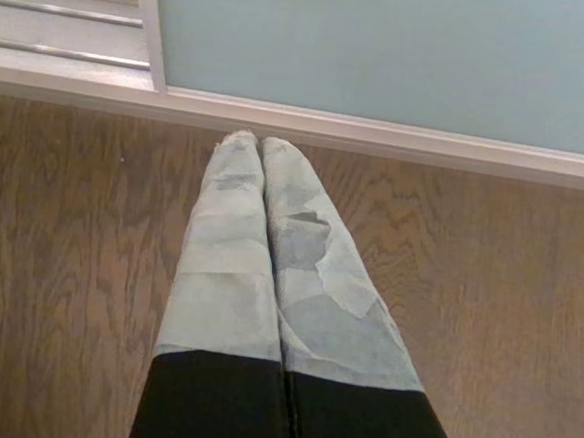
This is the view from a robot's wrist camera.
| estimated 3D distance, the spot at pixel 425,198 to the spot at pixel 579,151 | 16 centimeters |
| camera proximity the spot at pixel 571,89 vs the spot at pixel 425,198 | The spot at pixel 571,89 |
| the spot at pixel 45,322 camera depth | 61 centimeters |
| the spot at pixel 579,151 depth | 61 centimeters |
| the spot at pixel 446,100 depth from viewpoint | 50 centimeters |
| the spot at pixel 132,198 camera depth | 63 centimeters |
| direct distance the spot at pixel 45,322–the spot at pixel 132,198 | 16 centimeters |
